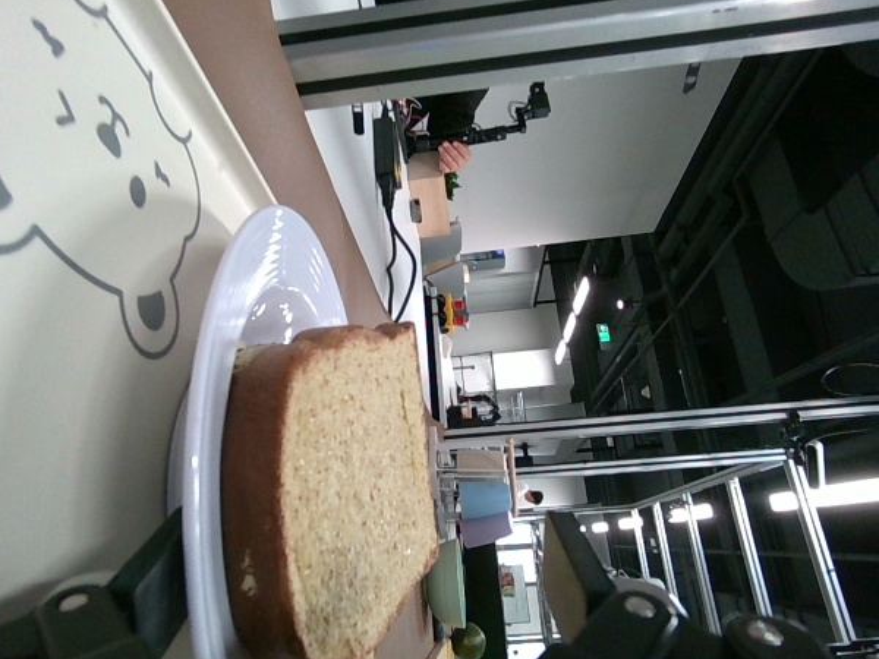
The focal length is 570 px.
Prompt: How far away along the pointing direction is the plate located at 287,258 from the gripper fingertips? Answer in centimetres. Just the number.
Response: 6.8

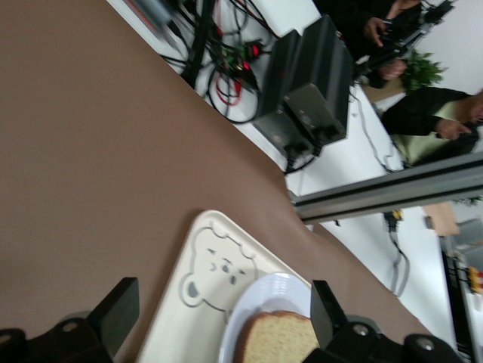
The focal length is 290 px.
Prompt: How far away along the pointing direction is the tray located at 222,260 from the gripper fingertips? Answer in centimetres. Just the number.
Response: 19.3

